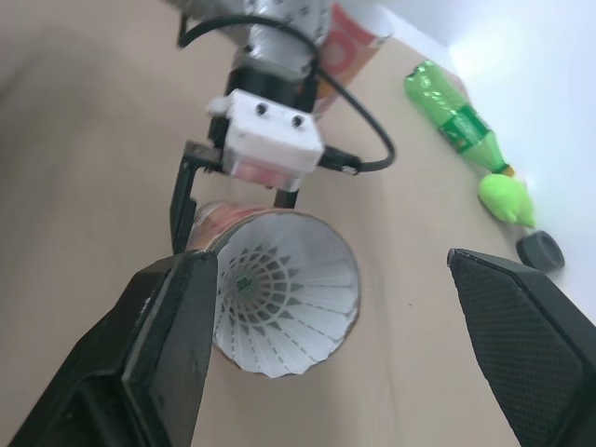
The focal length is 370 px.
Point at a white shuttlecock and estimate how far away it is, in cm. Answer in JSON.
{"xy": [279, 297], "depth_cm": 17.5}
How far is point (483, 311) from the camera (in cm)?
8.6
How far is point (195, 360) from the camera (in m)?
0.078
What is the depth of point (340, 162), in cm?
20.3
